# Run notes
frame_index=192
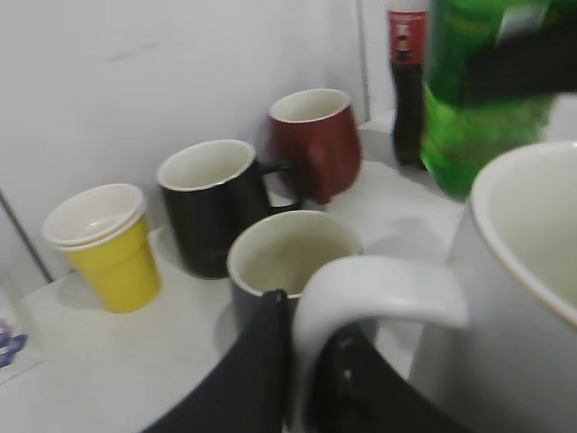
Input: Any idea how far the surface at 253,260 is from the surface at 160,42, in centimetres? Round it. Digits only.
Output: 23
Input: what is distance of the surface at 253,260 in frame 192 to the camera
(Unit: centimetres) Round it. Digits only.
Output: 30
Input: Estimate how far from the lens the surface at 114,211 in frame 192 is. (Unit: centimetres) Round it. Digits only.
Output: 38
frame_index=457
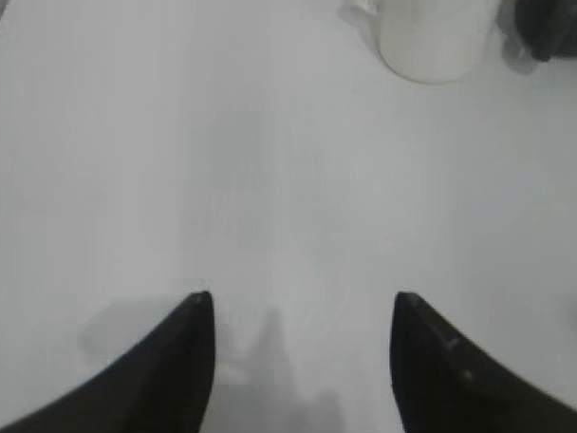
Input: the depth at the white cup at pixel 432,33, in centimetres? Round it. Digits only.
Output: 34
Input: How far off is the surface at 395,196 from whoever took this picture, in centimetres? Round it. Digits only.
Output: 33
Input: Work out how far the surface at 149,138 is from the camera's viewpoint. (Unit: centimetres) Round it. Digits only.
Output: 37
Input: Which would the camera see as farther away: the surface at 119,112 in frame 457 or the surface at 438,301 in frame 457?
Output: surface at 119,112 in frame 457
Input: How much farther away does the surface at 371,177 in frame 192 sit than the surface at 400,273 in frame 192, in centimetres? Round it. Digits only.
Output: 38
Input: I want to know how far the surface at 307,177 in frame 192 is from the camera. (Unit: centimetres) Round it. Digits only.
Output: 44
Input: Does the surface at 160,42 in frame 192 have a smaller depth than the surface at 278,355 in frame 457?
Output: no
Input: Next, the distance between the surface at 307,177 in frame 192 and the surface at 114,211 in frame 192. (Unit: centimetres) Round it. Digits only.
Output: 17
